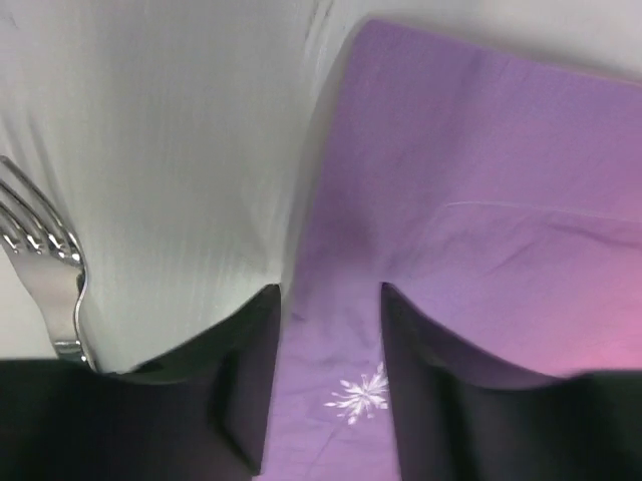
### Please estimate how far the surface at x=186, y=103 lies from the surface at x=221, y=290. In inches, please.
Approx. 2.9 in

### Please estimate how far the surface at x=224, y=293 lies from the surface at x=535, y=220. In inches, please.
Approx. 5.0 in

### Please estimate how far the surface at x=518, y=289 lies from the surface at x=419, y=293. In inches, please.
Approx. 1.8 in

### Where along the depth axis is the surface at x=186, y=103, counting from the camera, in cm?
Approx. 11.3 cm

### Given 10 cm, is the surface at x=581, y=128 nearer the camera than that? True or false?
False

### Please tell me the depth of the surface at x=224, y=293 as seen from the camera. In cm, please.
Approx. 15.9 cm

